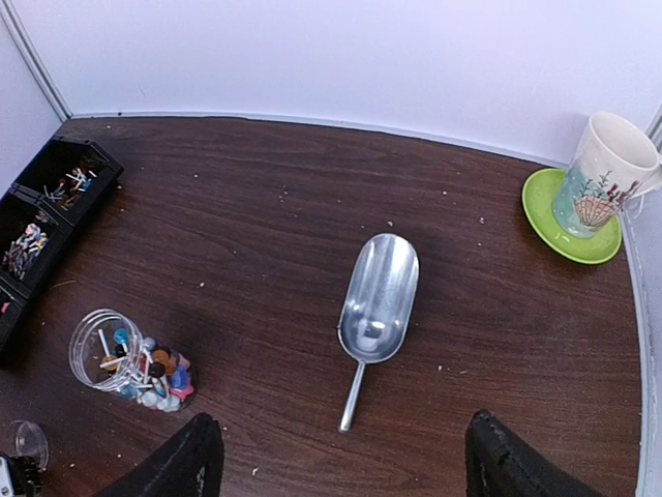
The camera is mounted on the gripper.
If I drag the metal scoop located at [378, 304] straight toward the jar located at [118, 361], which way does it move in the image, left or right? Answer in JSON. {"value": "left"}
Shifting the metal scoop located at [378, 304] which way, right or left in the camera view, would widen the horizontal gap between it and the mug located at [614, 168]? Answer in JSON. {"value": "left"}
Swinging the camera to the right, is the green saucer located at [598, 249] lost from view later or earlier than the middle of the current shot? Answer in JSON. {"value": "later"}
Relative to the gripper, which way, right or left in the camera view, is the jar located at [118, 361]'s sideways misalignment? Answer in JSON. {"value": "left"}
